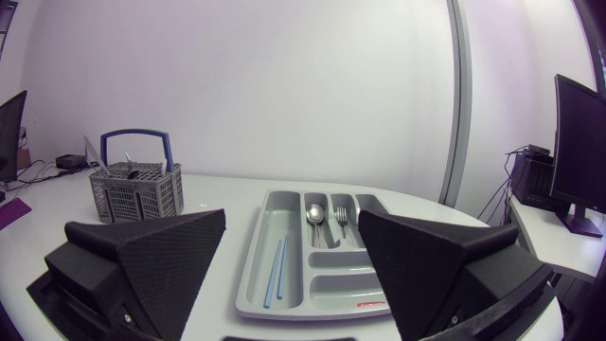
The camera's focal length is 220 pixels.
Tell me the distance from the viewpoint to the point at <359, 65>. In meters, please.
0.733 m
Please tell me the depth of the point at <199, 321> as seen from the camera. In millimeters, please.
199 mm
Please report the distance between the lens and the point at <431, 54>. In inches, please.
28.0 in
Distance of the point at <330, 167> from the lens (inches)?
32.3 in
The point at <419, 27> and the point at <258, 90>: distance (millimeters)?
747 mm
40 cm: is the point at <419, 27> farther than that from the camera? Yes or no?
Yes
